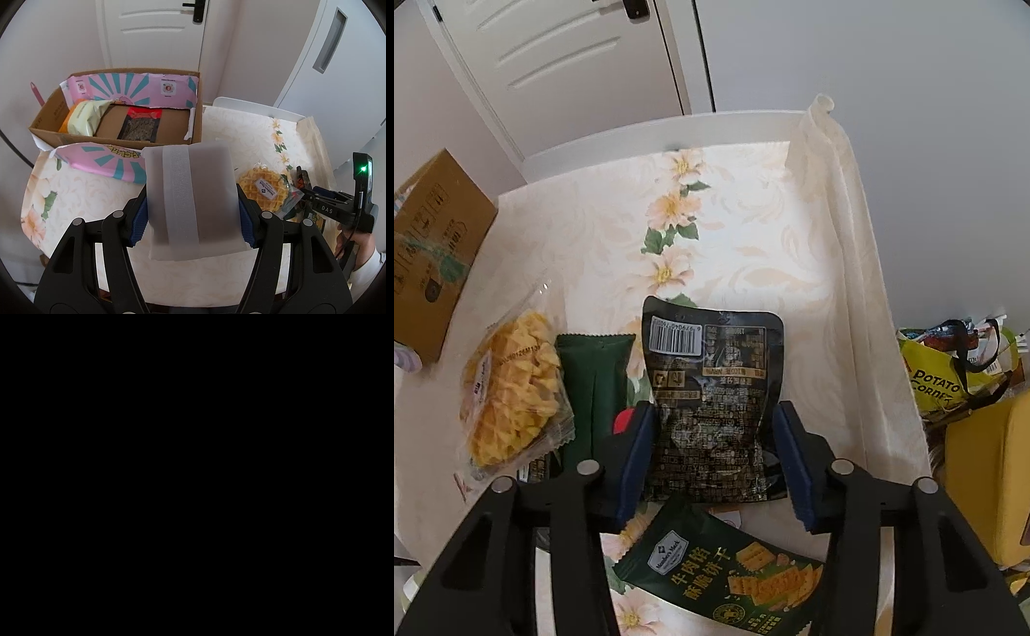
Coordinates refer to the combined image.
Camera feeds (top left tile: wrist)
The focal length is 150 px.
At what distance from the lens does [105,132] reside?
0.863 ft

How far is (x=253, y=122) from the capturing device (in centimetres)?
33.5

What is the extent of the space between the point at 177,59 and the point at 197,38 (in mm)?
229

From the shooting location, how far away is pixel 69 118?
0.211 m

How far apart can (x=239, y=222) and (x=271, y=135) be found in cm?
29.5

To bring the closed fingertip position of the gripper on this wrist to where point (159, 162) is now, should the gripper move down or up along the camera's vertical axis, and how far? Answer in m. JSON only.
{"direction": "up", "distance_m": 0.025}

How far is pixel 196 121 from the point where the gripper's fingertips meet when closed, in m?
0.083

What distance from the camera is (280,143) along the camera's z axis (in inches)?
12.26

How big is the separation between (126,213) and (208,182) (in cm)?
5.9

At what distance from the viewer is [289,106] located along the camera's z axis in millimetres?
359

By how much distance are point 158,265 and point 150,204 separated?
0.142 metres

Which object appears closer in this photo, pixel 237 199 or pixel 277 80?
pixel 237 199

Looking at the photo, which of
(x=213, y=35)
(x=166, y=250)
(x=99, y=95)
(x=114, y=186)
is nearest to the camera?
(x=166, y=250)

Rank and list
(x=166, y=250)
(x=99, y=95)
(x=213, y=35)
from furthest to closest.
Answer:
1. (x=213, y=35)
2. (x=99, y=95)
3. (x=166, y=250)

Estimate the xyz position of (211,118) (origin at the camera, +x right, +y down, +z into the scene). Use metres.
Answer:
(0.041, -0.066, 0.318)

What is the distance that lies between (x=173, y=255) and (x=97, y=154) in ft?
0.511

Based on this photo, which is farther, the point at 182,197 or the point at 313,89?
the point at 313,89

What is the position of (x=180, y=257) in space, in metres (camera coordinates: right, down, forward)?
(-0.008, 0.074, 0.081)

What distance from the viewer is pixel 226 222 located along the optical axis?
90mm

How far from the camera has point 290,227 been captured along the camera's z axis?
0.211 feet

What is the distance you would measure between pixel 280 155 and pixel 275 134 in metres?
0.062

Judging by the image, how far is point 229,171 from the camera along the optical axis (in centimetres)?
10.5

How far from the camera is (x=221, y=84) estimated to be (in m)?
1.146

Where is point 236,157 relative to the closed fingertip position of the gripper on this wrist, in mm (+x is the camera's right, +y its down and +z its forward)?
(84, -18, 145)

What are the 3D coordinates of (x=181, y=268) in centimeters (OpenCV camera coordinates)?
(-1.5, 17.0, 16.1)

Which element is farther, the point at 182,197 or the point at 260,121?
the point at 260,121

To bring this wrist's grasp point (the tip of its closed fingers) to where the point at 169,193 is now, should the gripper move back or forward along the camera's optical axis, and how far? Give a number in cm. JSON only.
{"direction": "back", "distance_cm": 3.1}
